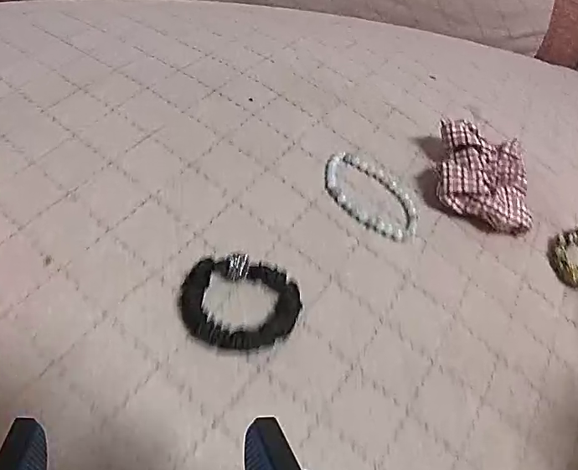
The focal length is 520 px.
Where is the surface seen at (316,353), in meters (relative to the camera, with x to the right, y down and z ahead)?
(0.014, 0.054, 0.239)

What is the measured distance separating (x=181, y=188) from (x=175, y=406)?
12.8cm

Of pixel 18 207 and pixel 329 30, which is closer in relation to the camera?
pixel 18 207

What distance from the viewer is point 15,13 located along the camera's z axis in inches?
15.49

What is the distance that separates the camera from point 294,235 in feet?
0.92

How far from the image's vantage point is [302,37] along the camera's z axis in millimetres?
439

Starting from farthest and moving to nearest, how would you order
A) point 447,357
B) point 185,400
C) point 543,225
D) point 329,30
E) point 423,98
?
point 329,30 → point 423,98 → point 543,225 → point 447,357 → point 185,400

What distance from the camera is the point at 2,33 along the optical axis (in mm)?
365

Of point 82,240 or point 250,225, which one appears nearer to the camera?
point 82,240

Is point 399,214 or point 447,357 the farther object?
point 399,214

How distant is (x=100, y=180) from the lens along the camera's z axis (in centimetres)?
27.4

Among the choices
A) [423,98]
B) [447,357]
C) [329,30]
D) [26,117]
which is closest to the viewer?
[447,357]

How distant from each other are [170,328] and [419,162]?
0.22 metres

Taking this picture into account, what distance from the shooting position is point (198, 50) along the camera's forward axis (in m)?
0.39

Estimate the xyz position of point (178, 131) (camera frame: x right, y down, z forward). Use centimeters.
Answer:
(-6.6, -6.5, 31.4)

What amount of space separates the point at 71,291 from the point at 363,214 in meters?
0.17

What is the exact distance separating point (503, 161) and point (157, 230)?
0.24 meters

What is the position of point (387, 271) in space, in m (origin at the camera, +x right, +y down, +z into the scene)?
(0.055, 0.019, 0.284)

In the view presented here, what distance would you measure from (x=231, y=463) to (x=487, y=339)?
160 mm

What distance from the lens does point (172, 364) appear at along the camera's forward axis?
215 millimetres

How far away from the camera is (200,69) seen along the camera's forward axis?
0.37 meters

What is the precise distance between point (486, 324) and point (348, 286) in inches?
3.41

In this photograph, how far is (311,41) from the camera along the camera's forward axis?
17.20 inches
